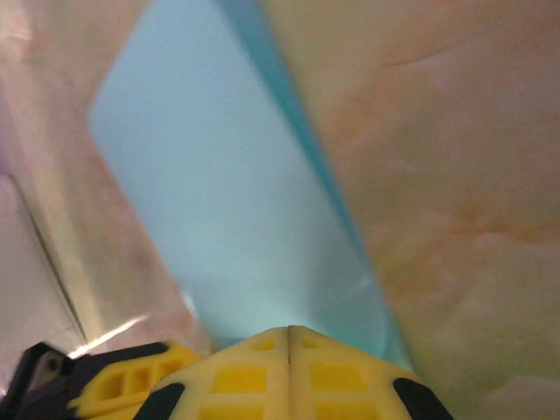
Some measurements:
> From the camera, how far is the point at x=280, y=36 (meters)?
The camera is 0.075 m from the point at x=280, y=36.
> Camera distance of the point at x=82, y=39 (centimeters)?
Its depth is about 14.4 cm.
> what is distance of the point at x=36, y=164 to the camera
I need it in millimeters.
Approximately 290 mm.
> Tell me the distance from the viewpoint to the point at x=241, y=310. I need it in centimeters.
12.9 cm.
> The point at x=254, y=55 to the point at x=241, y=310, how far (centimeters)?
Close to 8.9 cm.
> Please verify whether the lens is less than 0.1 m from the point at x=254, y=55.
yes
